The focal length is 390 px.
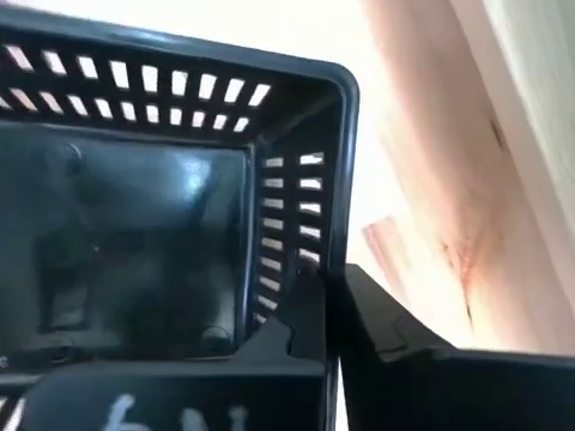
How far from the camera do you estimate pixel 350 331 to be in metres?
0.075

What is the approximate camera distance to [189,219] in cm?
14.1

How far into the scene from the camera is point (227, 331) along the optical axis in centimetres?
14.6

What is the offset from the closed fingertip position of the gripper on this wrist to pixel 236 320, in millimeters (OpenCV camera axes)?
(-28, 21, 38)

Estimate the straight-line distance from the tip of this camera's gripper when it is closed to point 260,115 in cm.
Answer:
5.2

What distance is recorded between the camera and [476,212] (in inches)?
6.23

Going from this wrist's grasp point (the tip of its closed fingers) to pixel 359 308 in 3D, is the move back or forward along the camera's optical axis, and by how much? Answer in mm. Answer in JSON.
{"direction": "back", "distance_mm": 32}

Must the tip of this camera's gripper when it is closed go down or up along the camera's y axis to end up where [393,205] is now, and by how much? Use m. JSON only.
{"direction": "up", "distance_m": 0.023}

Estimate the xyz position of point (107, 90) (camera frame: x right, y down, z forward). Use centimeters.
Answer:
(-4.8, -3.4, 10.3)

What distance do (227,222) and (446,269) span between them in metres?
0.091

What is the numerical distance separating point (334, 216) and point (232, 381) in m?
0.066

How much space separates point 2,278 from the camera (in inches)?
5.08

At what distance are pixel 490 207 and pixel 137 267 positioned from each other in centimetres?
14.0

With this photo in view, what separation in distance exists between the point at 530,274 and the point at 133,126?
16.6cm

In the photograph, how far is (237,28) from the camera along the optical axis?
142mm

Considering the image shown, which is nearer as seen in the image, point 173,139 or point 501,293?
point 173,139

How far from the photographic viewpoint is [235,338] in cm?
14.7

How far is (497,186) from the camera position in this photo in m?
0.158

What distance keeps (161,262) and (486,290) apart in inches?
5.17

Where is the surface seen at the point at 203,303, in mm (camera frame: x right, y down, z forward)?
(-32, 33, 144)

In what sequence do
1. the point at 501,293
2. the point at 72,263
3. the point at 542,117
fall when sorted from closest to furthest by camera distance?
1. the point at 542,117
2. the point at 72,263
3. the point at 501,293

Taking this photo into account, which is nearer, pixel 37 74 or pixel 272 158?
pixel 37 74

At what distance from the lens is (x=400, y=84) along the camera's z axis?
0.151 m

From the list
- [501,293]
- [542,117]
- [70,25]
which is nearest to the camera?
[70,25]

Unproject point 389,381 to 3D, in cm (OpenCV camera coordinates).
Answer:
(1.5, 2.4, 5.6)
